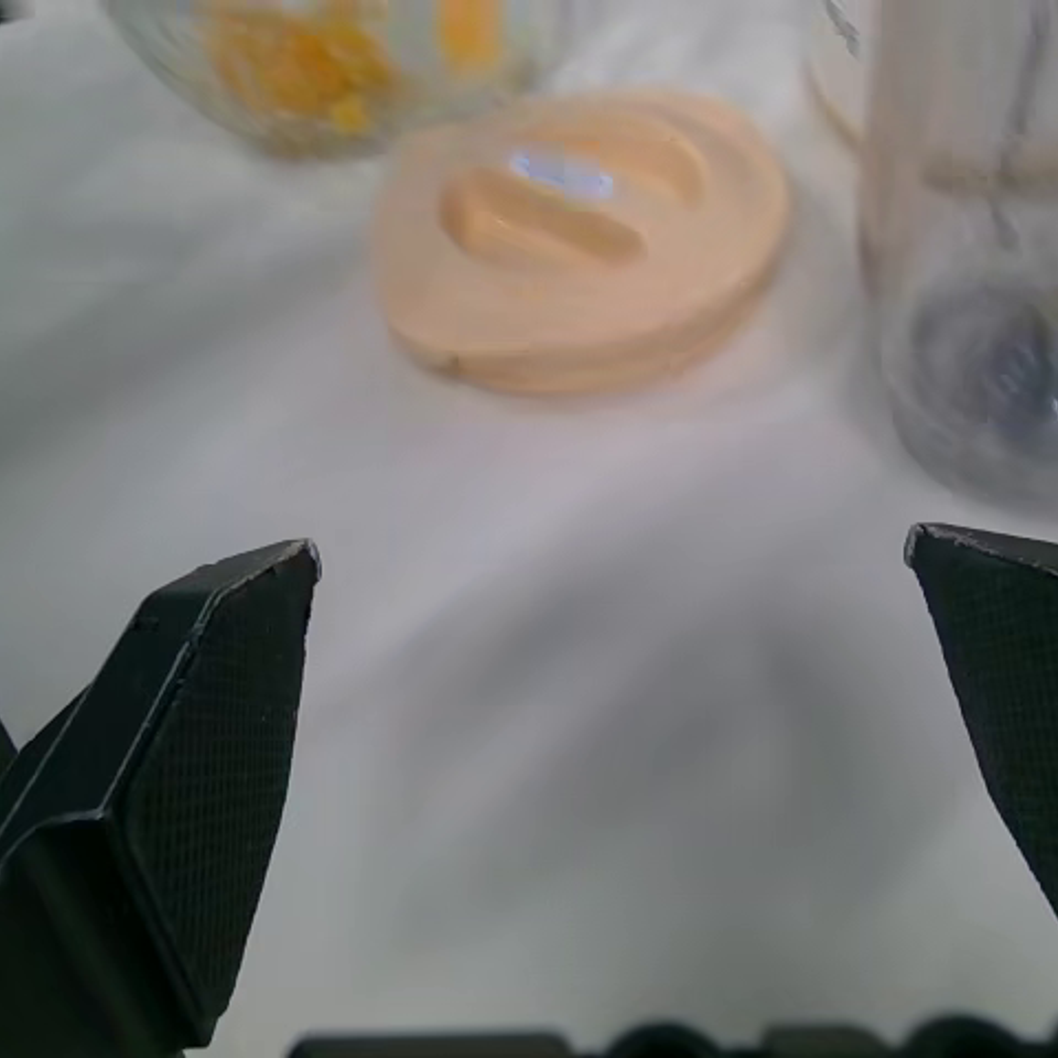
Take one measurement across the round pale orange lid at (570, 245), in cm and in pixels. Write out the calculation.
Real size ≈ 12.5 cm
Edges: (375, 264), (787, 224)
Size in the image = √((787 - 375)² + (264 - 224)²) = 414 px
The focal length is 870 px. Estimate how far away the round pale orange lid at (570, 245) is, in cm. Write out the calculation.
Depth = focal length · real size / size in the image = 870 · 12.5 / 414 = 26.3 cm
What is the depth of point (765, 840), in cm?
16.1
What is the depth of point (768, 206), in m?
0.265
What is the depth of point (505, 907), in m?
0.165
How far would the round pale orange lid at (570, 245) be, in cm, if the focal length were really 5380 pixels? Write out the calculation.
Depth = focal length · real size / size in the image = 5380 · 12.5 / 414 = 162.4 cm
